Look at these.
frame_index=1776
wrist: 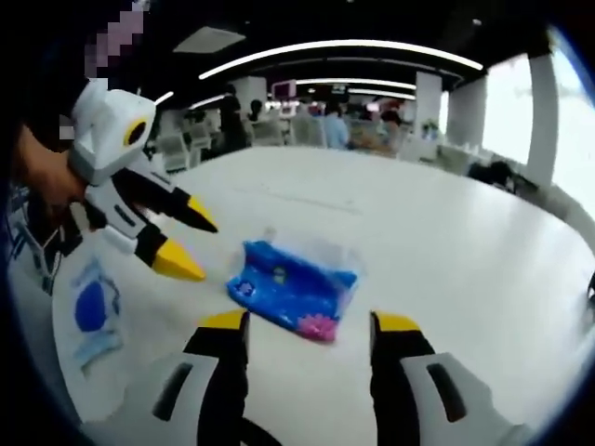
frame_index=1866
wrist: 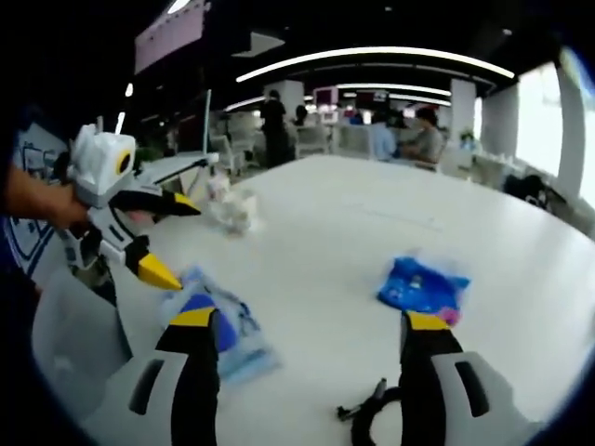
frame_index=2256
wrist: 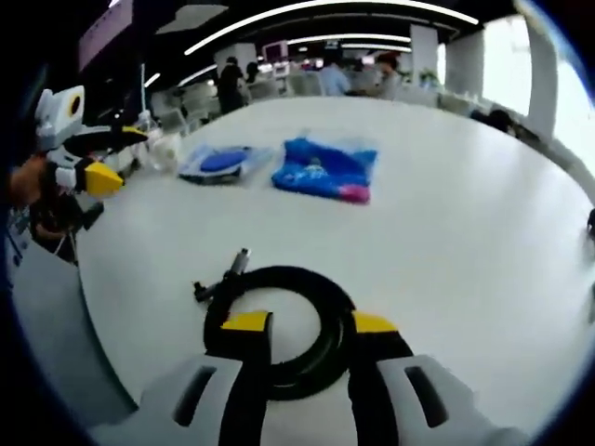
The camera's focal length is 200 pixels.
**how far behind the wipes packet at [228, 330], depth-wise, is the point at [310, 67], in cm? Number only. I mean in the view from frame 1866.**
375.8

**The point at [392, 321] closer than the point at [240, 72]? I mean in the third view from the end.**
Yes.

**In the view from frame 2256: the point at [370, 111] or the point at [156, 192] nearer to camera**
point at [156, 192]

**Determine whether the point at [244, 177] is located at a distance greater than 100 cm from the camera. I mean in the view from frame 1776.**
No.

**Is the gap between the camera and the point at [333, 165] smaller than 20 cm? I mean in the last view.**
No.

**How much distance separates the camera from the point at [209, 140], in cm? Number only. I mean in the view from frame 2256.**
51.0

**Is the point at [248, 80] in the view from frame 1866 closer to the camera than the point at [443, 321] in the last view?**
No.

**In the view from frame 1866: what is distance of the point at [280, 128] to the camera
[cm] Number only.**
309.5

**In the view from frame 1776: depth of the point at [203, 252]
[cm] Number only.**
27.0

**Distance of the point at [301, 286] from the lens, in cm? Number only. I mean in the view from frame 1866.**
29.1

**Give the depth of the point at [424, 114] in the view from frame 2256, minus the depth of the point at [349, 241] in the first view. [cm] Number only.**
25.5

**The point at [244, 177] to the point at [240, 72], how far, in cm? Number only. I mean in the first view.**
553.3

